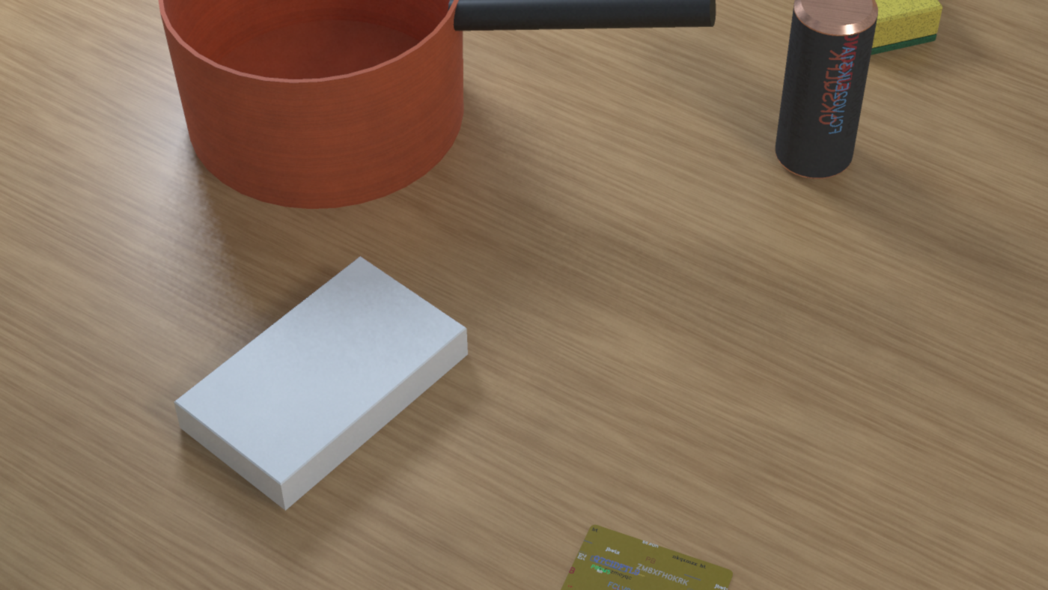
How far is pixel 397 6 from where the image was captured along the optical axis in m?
1.32

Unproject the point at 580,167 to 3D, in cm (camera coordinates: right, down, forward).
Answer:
(3.9, -8.7, 124.2)

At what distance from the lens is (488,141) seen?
1260 millimetres

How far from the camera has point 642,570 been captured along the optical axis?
1025 millimetres

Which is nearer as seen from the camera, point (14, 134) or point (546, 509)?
point (546, 509)

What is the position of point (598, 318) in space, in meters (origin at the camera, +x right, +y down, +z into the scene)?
(0.047, 0.015, 1.151)

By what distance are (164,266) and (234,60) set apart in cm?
20.0

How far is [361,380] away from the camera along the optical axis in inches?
42.72

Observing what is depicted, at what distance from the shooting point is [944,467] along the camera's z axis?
107.2 centimetres

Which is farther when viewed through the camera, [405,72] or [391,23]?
[391,23]

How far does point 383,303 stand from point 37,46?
386 mm

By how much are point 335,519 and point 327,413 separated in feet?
0.21

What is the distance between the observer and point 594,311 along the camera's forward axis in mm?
1156

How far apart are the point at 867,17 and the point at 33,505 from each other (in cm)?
58.7

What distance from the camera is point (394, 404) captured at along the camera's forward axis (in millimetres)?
1091

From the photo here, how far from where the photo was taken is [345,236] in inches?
47.28

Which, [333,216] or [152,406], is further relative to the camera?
[333,216]
